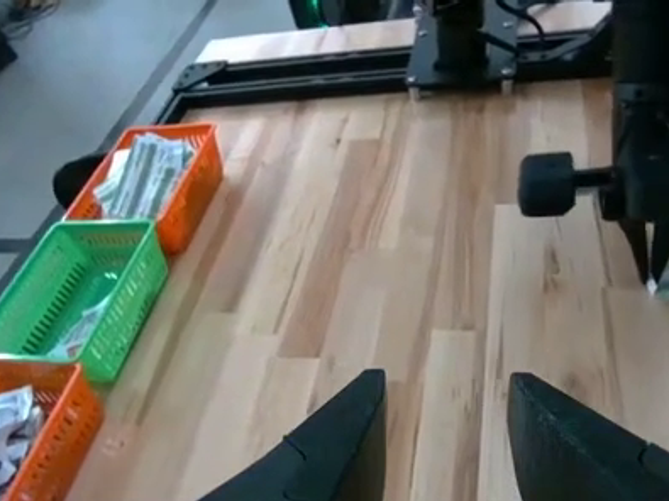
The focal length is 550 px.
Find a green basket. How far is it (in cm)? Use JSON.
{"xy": [99, 259], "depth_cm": 53.5}
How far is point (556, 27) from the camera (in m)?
0.66
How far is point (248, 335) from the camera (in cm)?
46.8
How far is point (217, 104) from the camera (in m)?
0.70
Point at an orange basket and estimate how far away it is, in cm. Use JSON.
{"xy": [65, 396], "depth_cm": 39.2}
